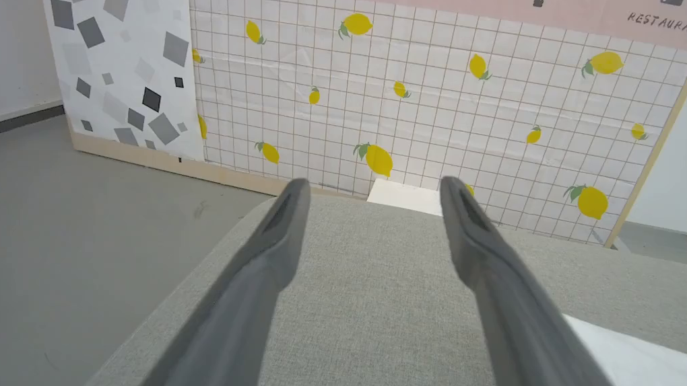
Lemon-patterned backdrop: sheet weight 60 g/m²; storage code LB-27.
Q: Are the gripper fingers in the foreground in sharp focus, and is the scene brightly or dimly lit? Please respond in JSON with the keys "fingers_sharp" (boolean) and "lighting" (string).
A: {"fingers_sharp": false, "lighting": "bright"}
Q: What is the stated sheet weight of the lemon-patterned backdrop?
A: 60 g/m²
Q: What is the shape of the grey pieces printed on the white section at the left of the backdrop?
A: Tilted squares
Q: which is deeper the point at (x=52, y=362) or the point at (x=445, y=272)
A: The point at (x=52, y=362)
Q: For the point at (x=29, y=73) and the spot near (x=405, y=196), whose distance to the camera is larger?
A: The point at (x=29, y=73)
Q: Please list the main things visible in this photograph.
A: Gripper fingers, grey textured surface, lemon-patterned backdrop, grey floor, white wall
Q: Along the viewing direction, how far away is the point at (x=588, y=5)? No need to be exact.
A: 664 millimeters
